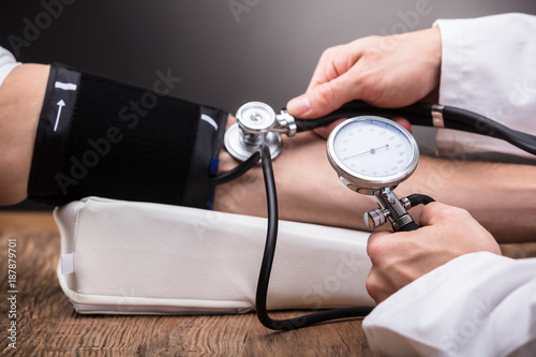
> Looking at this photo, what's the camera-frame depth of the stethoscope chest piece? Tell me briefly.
It's 59.3 cm away.
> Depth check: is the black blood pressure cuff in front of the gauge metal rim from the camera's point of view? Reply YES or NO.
NO
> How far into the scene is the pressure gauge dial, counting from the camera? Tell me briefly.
Somewhere near 51.6 cm.
